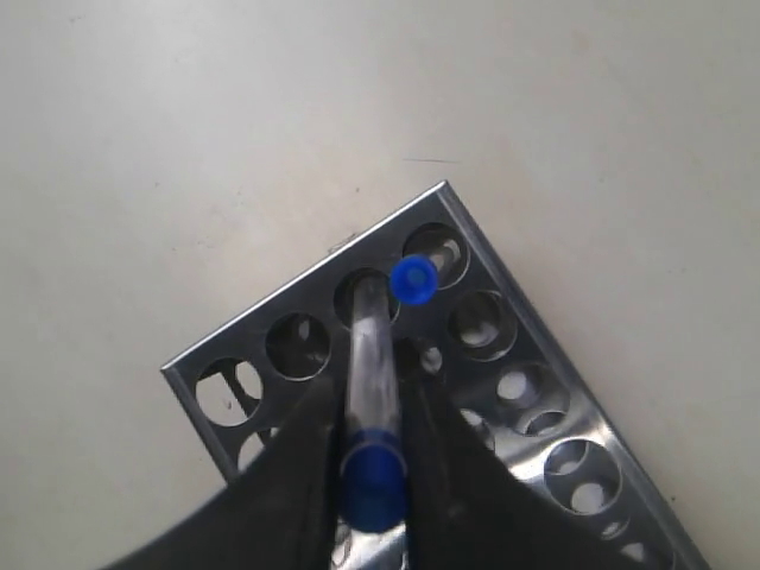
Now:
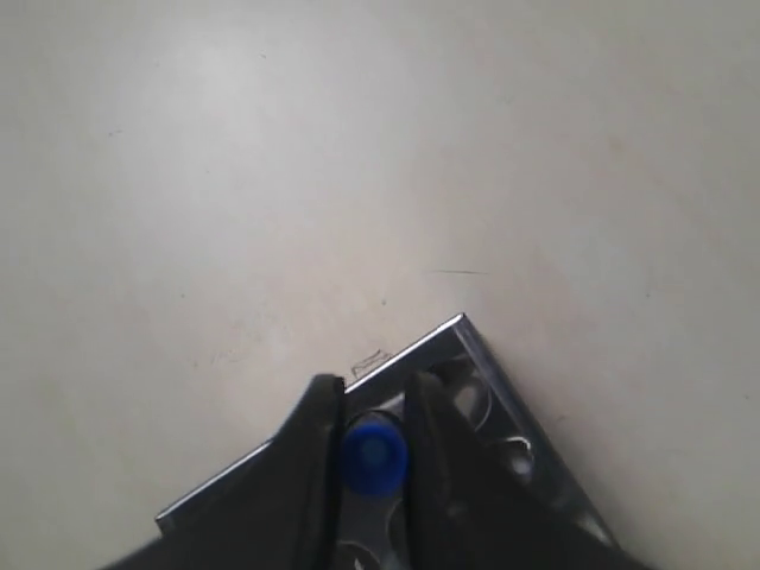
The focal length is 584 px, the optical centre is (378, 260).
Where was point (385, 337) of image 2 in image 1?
[359, 223]
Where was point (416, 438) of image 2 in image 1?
on the gripper
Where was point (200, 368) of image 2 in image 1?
[178, 254]
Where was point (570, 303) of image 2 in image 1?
[529, 189]
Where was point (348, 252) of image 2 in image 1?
[322, 141]
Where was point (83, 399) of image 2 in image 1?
[61, 286]
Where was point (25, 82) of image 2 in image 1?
out of view
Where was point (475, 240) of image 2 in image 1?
[444, 130]
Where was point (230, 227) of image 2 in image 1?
[203, 116]
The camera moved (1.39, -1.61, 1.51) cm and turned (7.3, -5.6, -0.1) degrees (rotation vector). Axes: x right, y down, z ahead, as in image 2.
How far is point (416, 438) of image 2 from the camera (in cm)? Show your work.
Match in image 1: it moves with the camera, so can't triangulate
Estimated depth: about 9.8 cm
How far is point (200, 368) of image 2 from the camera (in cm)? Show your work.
Match in image 1: (178, 254)
Lens distortion: small
Without the rotation = (178, 254) rotated by (-7.3, 5.6, 0.1) degrees = (239, 328)
Parallax in y = 328 - 368 = -40 px
Pixels from centre = 328 - 260 = 68 px
Depth = (focal length * move down - pixels from centre * move ahead) / parallax = (584 * (-1.61) - 68 * 1.51) / (-40) = (-940.24 - 102.68) / (-40) = -1042.92 / (-40) = 26.1 cm
